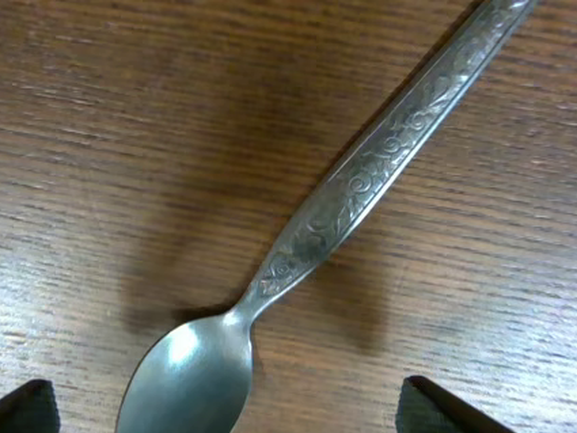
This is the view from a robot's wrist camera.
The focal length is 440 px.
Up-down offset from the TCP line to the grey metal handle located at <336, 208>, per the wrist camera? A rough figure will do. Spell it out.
four centimetres up

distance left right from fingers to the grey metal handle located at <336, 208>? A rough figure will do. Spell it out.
two centimetres to the right

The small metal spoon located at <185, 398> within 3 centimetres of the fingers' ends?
yes

